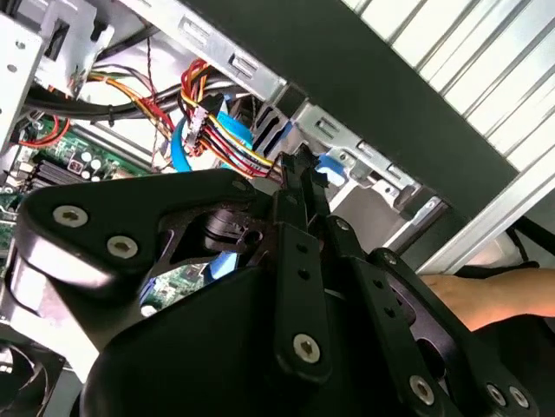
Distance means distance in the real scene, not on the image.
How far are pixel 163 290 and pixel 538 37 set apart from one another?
1.530 feet

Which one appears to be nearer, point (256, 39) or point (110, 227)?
point (110, 227)

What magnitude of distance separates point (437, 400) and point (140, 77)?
285mm

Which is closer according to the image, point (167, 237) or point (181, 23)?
point (167, 237)

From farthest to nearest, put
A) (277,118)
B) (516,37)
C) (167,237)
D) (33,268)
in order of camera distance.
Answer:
1. (516,37)
2. (277,118)
3. (167,237)
4. (33,268)

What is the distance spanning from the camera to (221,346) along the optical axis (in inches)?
2.56

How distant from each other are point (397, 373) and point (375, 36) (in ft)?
0.410

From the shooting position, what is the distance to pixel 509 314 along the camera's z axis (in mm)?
444

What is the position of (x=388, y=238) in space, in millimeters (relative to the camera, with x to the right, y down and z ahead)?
(68, 19, 206)

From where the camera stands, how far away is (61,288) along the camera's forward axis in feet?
0.220

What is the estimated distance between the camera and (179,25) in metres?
0.131

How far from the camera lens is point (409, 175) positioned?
17.9cm

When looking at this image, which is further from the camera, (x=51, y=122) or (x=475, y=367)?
(x=51, y=122)

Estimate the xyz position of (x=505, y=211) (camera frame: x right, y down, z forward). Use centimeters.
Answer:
(29.0, 0.6, 43.0)

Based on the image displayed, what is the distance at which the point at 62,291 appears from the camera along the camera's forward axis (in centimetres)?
6.7

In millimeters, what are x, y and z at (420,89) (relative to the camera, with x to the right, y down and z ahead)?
(64, -52, 152)

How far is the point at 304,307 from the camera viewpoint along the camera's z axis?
2.86 inches

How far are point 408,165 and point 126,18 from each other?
0.798ft

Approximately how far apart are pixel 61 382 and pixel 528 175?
0.579 metres

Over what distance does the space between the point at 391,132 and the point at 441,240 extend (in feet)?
0.262

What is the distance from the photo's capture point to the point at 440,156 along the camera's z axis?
17.1 centimetres

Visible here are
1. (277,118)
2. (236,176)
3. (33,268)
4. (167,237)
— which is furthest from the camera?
(277,118)

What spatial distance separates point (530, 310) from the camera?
44.3cm
